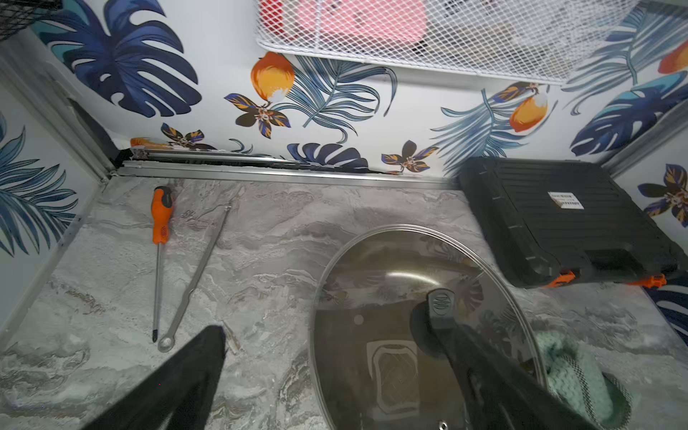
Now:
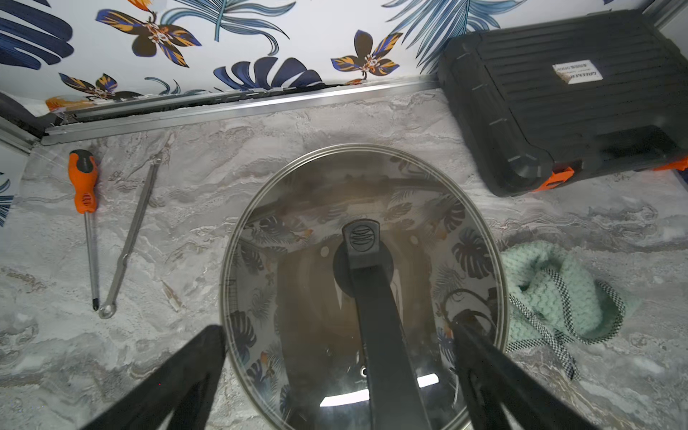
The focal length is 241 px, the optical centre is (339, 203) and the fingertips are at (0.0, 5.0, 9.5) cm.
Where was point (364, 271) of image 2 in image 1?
[446, 333]
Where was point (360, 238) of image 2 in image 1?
[440, 304]
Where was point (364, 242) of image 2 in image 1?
[443, 307]
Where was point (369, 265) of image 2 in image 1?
[447, 328]
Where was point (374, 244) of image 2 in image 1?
[449, 311]
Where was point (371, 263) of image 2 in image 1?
[448, 326]
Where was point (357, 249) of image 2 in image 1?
[437, 312]
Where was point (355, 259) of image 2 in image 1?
[436, 320]
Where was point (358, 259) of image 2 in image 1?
[438, 321]
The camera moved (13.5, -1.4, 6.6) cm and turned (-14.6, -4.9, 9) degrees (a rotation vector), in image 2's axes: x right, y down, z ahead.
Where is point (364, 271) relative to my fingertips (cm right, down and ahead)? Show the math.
Same point in image 1: (446, 333)
Lens distortion: small
With the camera's turn undone = (446, 333) rotated by (14.6, 4.9, -9) degrees = (475, 248)
Parallax in x = 475 - 364 = 111 px
Pixels from centre = 475 - 339 = 136 px
Depth = (focal length · move right - pixels from centre · move ahead) / parallax = (241 · 13.5 - 136 · 6.6) / 111 = (3253.5 - 897.6) / 111 = 2355.9 / 111 = 21.2 cm
Right of the camera ≈ 2.2 cm
Down from the camera ≈ 5.6 cm
From the fingertips = (right, down, depth) - fingertips = (2.2, 5.6, 21.2) - (0.0, 5.0, 9.5) = (2.2, 0.6, 11.7) cm
Between the fingers? no
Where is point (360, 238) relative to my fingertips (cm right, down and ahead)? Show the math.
Same point in image 1: (440, 304)
Lens distortion: small
With the camera's turn undone = (440, 304) rotated by (14.6, 4.9, -9) degrees = (468, 223)
Parallax in x = 468 - 360 = 108 px
Pixels from centre = 468 - 339 = 129 px
Depth = (focal length · move right - pixels from centre · move ahead) / parallax = (241 · 13.5 - 129 · 6.6) / 108 = (3253.5 - 851.4) / 108 = 2402.1 / 108 = 22.2 cm
Right of the camera ≈ 1.9 cm
Down from the camera ≈ 3.0 cm
From the fingertips = (right, down, depth) - fingertips = (1.9, 3.0, 22.2) - (0.0, 5.0, 9.5) = (1.9, -2.0, 12.7) cm
Between the fingers? no
